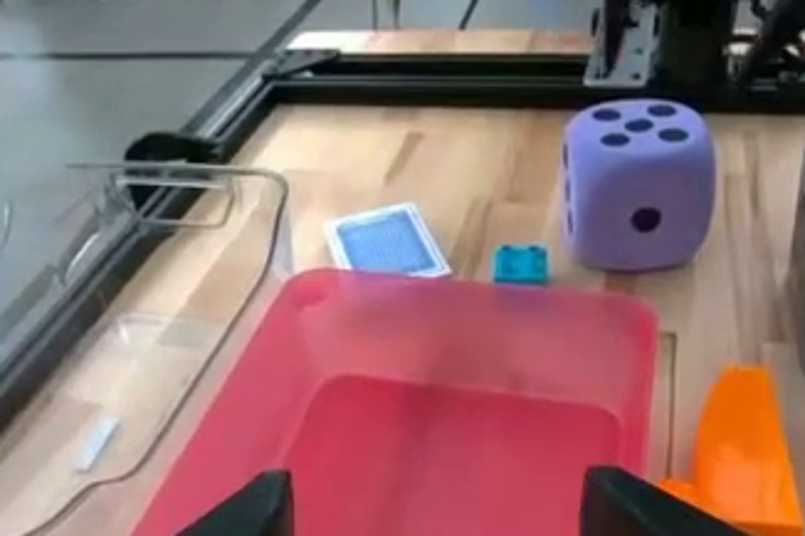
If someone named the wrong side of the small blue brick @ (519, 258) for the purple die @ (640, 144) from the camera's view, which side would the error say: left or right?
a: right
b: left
b: left
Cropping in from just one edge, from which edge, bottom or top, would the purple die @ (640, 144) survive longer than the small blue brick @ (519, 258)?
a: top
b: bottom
b: bottom
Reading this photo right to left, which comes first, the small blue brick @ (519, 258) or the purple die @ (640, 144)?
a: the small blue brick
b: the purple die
b: the purple die
